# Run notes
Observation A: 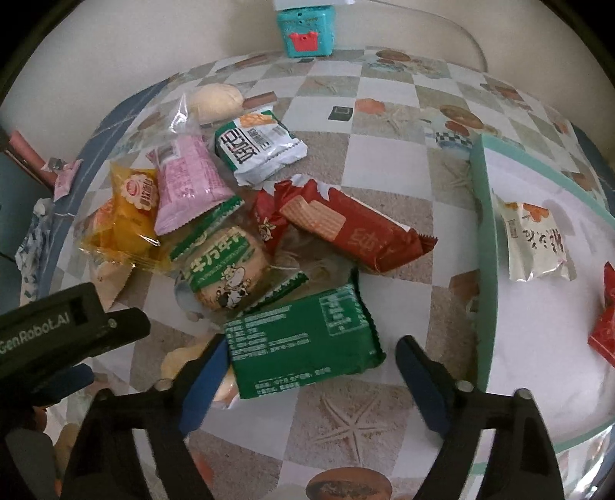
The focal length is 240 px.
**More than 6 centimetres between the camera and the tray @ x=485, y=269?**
Yes.

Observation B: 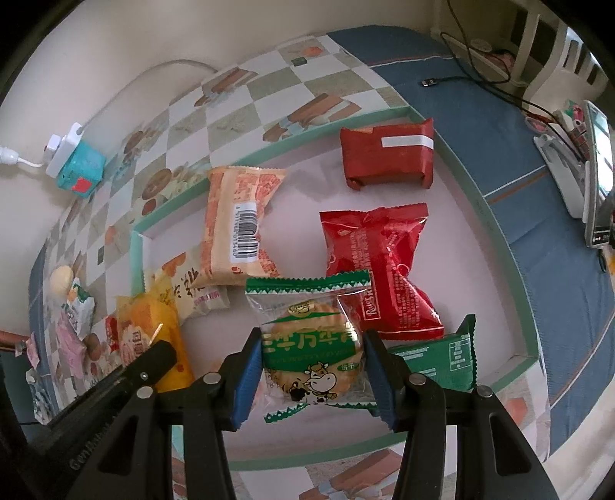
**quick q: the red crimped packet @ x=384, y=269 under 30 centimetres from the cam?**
Yes.

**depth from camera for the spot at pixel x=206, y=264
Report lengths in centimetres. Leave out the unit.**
13.8

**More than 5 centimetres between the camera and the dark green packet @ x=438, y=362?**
Yes.

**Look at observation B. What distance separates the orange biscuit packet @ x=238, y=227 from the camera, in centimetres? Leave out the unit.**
14.0

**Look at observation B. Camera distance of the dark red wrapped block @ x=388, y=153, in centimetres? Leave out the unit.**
14.2

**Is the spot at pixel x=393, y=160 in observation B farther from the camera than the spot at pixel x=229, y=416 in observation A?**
Yes.

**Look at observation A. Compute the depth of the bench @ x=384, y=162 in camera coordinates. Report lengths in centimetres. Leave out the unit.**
15.7

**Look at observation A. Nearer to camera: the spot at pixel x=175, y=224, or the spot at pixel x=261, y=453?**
spot at pixel x=261, y=453

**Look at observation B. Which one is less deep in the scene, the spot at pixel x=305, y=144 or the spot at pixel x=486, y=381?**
spot at pixel x=486, y=381

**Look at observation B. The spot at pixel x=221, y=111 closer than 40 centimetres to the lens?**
Yes.

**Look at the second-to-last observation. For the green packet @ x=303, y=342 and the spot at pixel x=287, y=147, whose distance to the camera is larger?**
spot at pixel x=287, y=147

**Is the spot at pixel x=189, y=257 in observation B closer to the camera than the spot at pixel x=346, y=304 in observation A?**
No.

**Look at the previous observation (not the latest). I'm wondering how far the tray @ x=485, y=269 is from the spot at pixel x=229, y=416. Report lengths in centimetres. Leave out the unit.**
17.9

